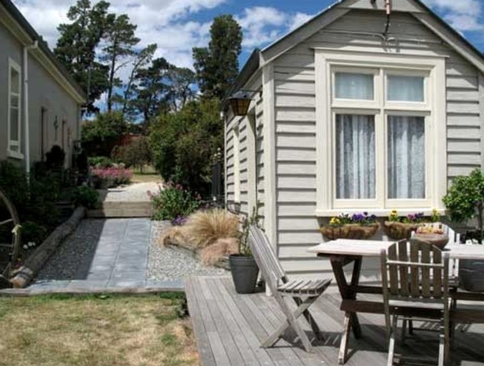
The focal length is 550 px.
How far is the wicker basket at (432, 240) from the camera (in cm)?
389.6
